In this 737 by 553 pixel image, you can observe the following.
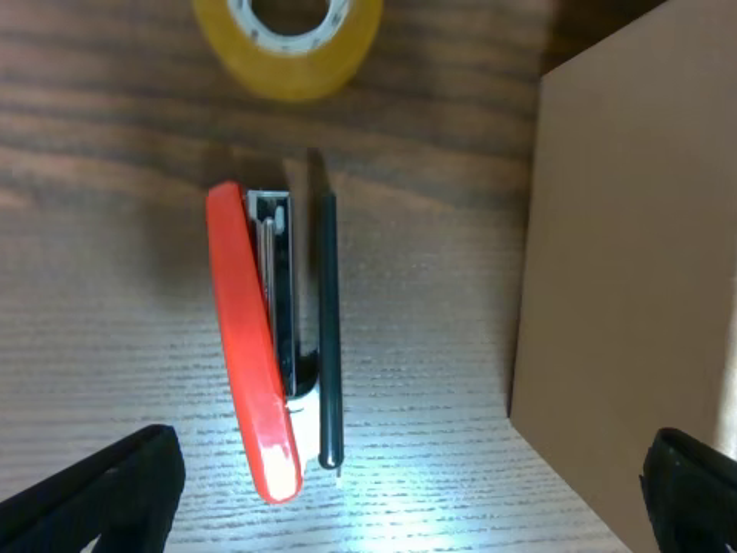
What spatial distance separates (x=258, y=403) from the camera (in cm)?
15.3

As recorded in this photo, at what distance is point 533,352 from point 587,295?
0.039 metres

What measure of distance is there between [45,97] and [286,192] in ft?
0.262

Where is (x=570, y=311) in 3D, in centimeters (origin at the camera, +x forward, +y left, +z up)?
(15.4, -6.4, -1.1)

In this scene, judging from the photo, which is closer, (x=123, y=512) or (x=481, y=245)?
(x=123, y=512)

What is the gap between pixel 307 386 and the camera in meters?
0.174

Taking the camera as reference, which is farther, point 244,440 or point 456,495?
point 456,495

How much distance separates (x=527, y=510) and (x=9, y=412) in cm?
19.3

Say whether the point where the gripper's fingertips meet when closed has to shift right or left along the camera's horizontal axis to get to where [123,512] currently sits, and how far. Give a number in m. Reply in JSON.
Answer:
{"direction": "left", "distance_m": 0.046}

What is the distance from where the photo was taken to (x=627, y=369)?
0.408 feet

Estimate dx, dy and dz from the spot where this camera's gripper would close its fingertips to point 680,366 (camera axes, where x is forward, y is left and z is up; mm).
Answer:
(10, -63, 14)

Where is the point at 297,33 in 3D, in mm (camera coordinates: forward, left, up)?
(169, 24, 82)

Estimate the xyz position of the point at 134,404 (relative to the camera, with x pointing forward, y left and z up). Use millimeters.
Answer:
(176, 79, -44)

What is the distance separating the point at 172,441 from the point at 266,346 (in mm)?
56

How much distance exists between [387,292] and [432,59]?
0.279ft

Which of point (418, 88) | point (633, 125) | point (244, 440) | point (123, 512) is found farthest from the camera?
point (418, 88)

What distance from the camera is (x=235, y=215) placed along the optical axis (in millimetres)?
152

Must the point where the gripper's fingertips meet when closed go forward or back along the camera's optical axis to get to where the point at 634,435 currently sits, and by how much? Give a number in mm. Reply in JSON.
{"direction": "forward", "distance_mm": 25}

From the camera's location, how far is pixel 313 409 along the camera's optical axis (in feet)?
0.588

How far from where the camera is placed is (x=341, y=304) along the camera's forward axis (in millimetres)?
181

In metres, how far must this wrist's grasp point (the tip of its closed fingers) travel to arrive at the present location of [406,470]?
0.106

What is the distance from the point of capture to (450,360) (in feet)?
0.621

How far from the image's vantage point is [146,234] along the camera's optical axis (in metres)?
0.170

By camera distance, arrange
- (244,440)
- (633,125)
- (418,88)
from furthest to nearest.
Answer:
1. (418,88)
2. (244,440)
3. (633,125)

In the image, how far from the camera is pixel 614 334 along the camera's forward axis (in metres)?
0.131

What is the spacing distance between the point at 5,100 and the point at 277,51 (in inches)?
3.35

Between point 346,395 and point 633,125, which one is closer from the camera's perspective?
point 633,125
